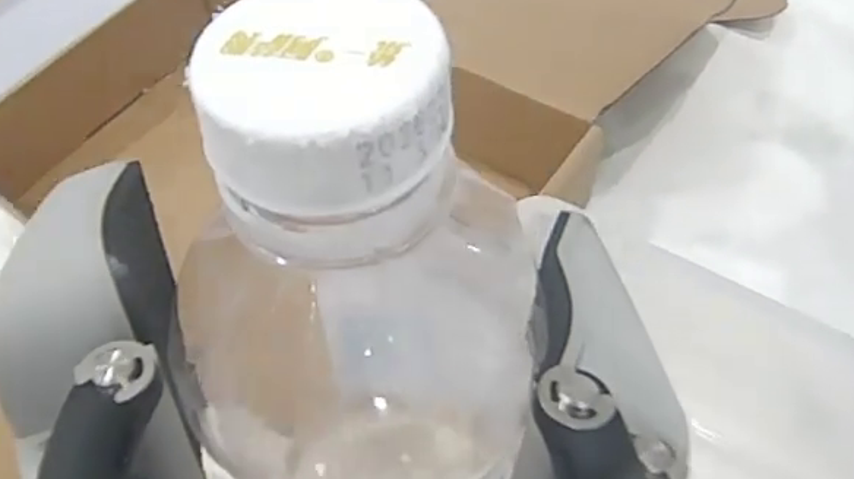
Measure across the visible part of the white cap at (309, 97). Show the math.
Real size ≈ 3.1 cm
Edge pixels: (195, 106), (449, 88)
Size in pixels = √((449 - 195)² + (106 - 88)²) = 255 px
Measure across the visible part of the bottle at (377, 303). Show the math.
Real size ≈ 5.6 cm
Edge pixels: (179, 298), (531, 307)
Size in pixels = √((531 - 179)² + (307 - 298)²) = 352 px
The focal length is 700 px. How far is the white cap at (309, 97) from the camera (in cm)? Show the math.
Depth = focal length · real size / size in pixels = 700 · 3.1 / 255 = 8.5 cm
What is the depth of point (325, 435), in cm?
10.3
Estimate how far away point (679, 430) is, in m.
0.092
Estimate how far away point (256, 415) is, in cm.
10.4
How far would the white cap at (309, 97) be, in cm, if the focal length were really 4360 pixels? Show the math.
Depth = focal length · real size / size in pixels = 4360 · 3.1 / 255 = 53.0 cm
